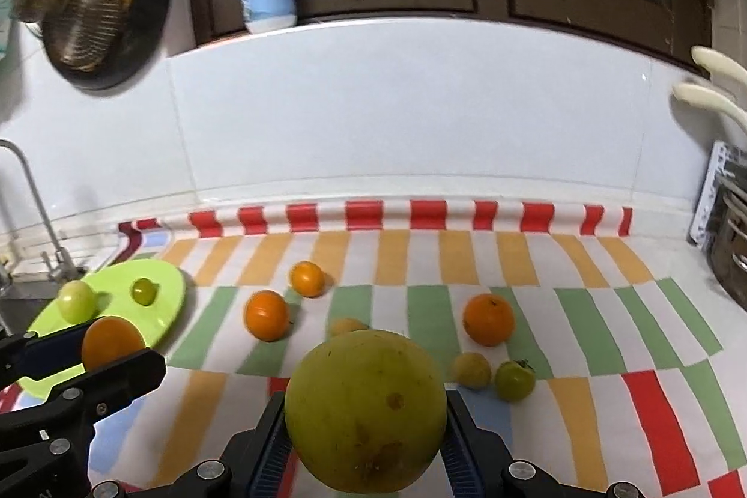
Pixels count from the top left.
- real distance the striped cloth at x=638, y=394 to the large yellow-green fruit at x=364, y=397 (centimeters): 25.4
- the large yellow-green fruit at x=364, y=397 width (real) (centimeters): 4.4
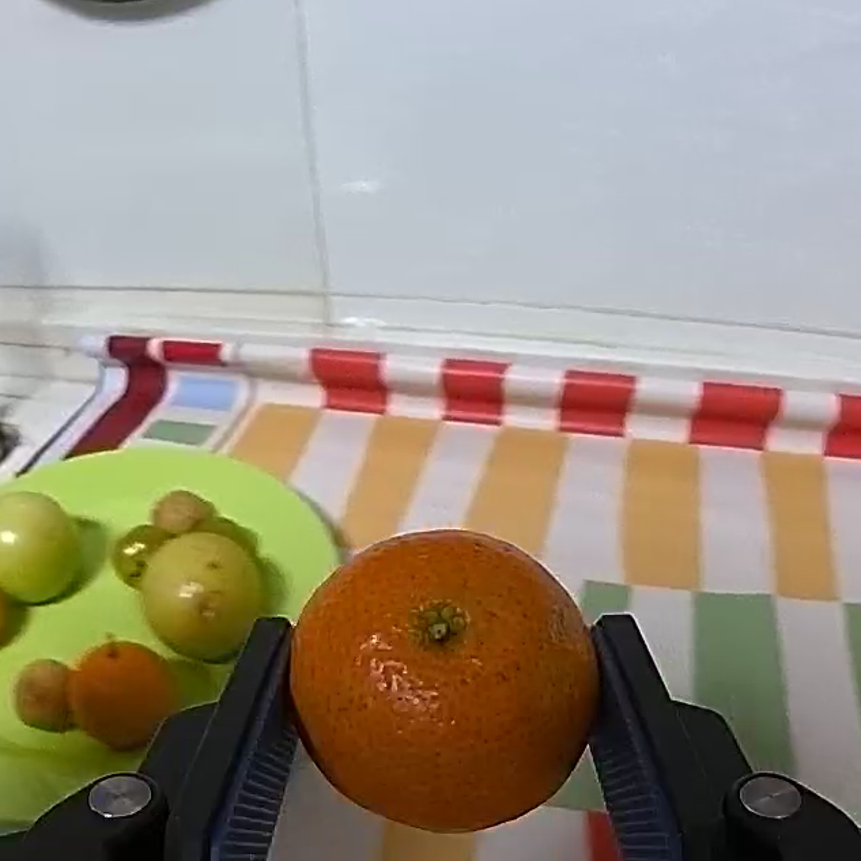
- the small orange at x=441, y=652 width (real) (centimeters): 3.8
